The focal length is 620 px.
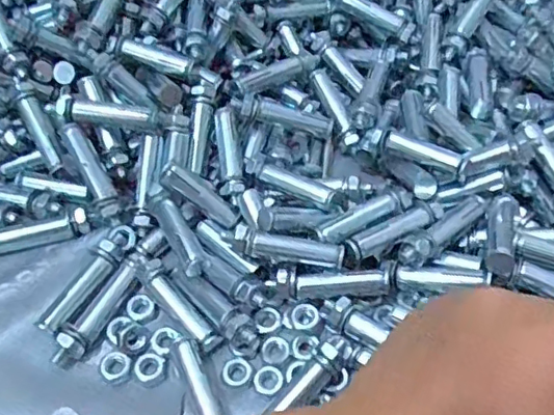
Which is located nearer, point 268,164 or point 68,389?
point 68,389

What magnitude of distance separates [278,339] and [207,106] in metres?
0.132

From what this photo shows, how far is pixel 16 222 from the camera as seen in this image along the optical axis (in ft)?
1.029

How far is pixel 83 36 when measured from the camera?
12.63 inches

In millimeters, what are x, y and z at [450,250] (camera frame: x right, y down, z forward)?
(83, 21, 292)

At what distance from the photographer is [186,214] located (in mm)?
311

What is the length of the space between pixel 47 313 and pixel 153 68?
0.454 feet

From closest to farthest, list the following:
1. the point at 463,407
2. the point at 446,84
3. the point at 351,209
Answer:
1. the point at 463,407
2. the point at 351,209
3. the point at 446,84

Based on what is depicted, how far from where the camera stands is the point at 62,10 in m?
0.328

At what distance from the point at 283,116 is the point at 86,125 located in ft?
0.349

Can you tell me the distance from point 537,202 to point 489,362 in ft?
0.570

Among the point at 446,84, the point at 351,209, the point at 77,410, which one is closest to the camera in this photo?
the point at 77,410

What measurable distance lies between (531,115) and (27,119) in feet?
0.866

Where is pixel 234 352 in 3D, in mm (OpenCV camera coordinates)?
(-19, 64, 274)

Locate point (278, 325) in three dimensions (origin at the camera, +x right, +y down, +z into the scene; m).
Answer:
(0.001, 0.054, 0.283)

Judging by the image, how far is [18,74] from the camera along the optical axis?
325mm

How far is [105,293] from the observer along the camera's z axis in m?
0.288

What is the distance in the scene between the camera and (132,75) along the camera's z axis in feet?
1.091

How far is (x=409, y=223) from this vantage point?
29.3 centimetres

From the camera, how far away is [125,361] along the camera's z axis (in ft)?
0.893

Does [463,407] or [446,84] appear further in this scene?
[446,84]

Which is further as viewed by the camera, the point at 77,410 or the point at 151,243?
the point at 151,243
